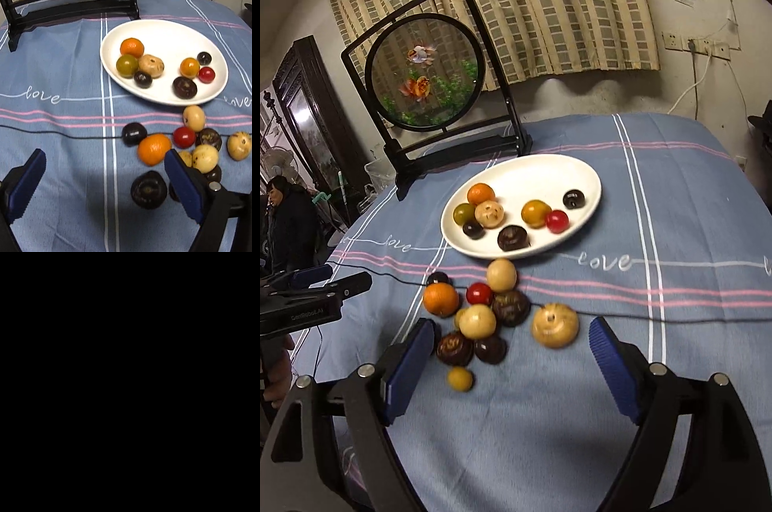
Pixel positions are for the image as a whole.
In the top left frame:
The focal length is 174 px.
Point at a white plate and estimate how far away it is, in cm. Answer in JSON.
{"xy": [164, 36], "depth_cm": 36.9}
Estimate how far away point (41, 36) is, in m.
0.42
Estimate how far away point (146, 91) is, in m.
0.28
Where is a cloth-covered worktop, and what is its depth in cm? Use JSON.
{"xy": [48, 139], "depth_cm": 24.5}
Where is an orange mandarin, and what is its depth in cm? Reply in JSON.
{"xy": [154, 149], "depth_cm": 19.6}
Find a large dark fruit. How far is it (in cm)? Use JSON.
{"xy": [149, 189], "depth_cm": 18.3}
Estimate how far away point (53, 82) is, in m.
0.32
